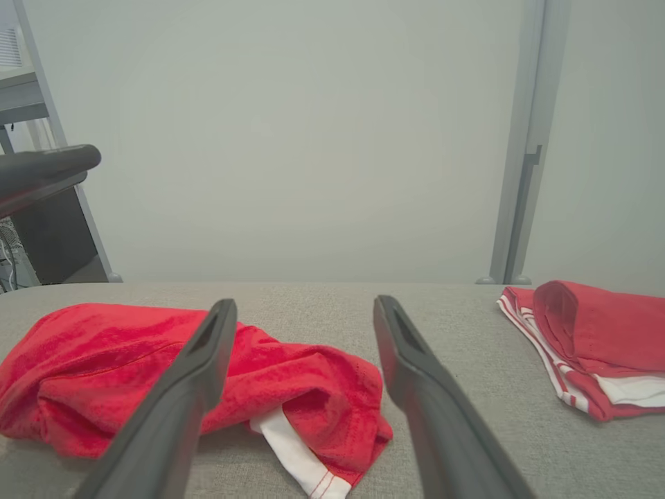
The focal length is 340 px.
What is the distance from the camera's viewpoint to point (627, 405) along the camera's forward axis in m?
0.24

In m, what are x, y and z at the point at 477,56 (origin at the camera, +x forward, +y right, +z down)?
(0.633, 0.248, -0.332)

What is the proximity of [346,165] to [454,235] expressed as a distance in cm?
27.1

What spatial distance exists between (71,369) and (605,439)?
0.38 m

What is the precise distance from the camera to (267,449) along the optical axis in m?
0.22

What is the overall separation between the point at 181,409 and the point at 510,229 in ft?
2.55

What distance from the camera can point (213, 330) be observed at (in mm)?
89

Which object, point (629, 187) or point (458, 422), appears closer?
point (458, 422)

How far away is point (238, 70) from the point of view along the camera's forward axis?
2.241 ft

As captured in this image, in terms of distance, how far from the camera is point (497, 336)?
0.34 meters

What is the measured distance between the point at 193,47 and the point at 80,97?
0.31 metres

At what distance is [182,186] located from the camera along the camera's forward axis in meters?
0.79

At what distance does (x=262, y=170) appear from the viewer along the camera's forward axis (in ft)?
2.46

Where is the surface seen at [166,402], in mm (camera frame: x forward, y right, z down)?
(65, -34, 31)

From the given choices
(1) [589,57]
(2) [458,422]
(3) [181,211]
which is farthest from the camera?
(3) [181,211]

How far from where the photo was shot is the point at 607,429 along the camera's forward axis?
9.36 inches

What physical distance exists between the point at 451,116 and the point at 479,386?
21.20 inches

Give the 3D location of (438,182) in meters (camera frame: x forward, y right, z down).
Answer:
(0.715, 0.209, -0.132)

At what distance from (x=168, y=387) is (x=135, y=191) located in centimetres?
88.2

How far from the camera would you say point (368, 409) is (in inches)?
8.60

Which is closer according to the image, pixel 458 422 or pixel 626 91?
pixel 458 422

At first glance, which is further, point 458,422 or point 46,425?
point 46,425

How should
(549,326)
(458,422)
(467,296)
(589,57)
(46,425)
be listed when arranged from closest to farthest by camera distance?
(458,422), (46,425), (549,326), (467,296), (589,57)
